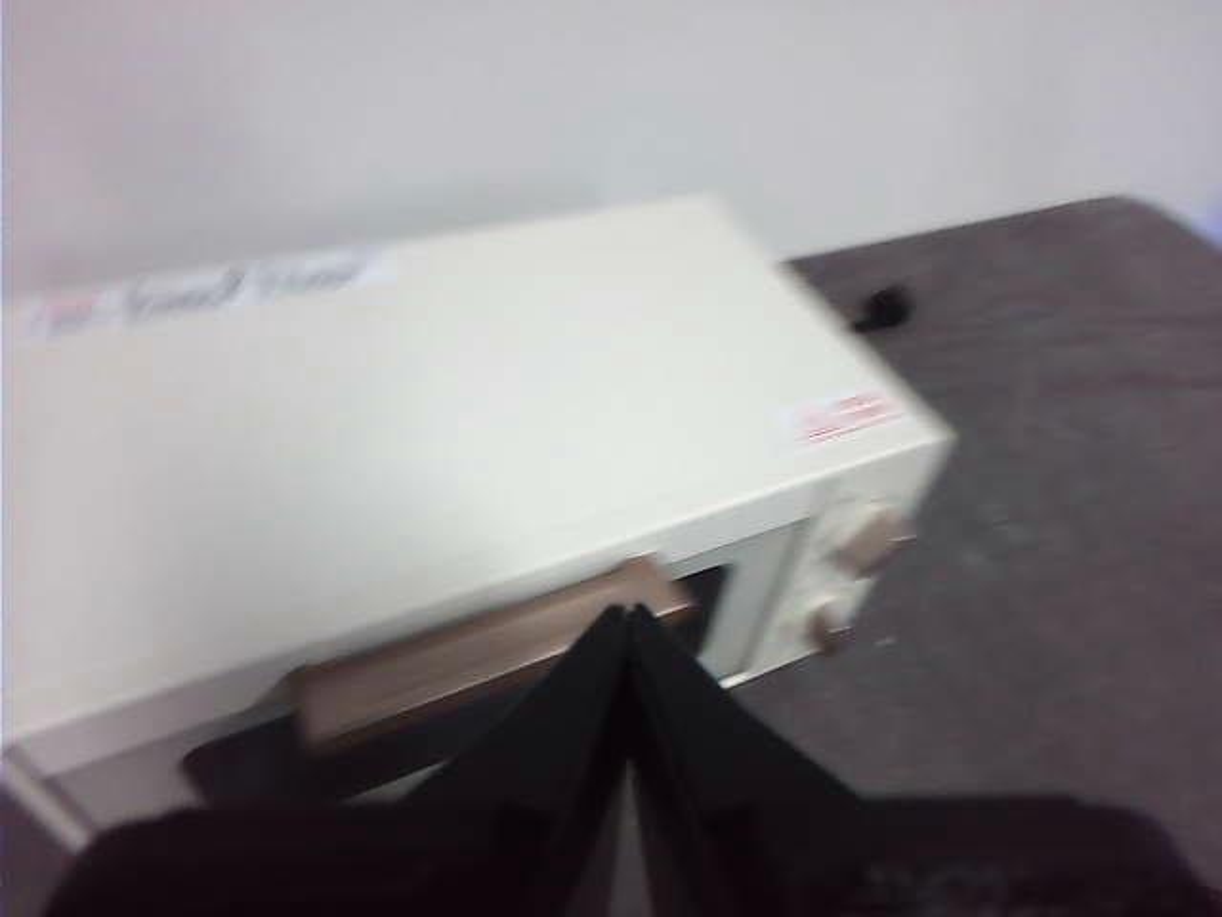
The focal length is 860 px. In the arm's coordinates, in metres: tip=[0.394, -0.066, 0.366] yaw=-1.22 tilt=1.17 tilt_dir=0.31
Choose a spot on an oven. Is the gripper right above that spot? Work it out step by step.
Oven: pixel (440, 421)
Spot straight below the gripper: below the picture
Error right in the picture ~ -0.064 m
Error up in the picture ~ 0.193 m
Picture right, in the arm's axes = (cos(yaw), sin(yaw)) = (cos(-1.22), sin(-1.22)) = (0.344, -0.939)
Picture up, in the arm's axes = (-sin(yaw), cos(yaw)) = (0.939, 0.344)
Move = error right * picture right + error up * picture up = -0.064 * (0.344, -0.939) + 0.193 * (0.939, 0.344) = (0.159, 0.126) m
New position = tip + move = (0.394, -0.066) + (0.159, 0.126) = (0.553, 0.060) m
Length of the move = sqrt(0.159**2 + 0.126**2) = 0.203 m
Lined up (within 0.02 m)? 0.203 >= 0.02, so no
